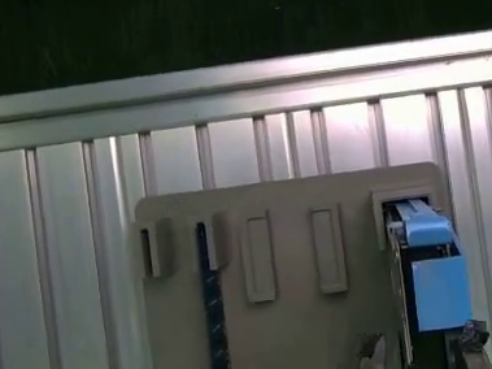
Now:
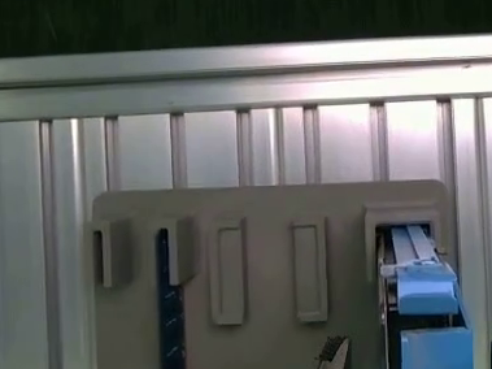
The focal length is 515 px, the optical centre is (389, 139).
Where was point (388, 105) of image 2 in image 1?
[383, 102]
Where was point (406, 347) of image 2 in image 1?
[417, 272]
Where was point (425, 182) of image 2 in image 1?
[420, 164]
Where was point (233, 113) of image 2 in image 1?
[249, 120]
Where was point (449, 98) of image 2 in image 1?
[435, 91]
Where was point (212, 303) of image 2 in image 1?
[246, 284]
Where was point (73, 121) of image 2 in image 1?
[111, 139]
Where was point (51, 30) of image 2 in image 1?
[51, 64]
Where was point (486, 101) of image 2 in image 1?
[467, 91]
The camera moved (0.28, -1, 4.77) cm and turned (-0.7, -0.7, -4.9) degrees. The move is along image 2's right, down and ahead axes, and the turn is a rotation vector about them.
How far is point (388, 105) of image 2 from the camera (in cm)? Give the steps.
Match in image 1: (383, 102)
Lens distortion: small
Corrected for the turn = (383, 102) rotated by (0.7, 0.7, 4.9) degrees = (393, 96)
Disparity in y = 96 − 105 = -9 px, too small to triangulate
Estimated depth ≈ 30.3 cm
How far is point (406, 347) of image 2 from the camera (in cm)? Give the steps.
Match in image 1: (417, 272)
Lens distortion: small
Corrected for the turn = (417, 272) rotated by (0.7, 0.7, 4.9) degrees = (412, 268)
Disparity in y = 268 − 347 = -79 px
Pixels from centre = 268 − 139 = 129 px
Depth = (focal length × move down − pixels from centre × move ahead) ÷ disparity = (515 × (-1) − 129 × 4.77) ÷ (-79) = (-515 − 615.33) ÷ (-79) = -1130.33 ÷ (-79) = 14.3 cm
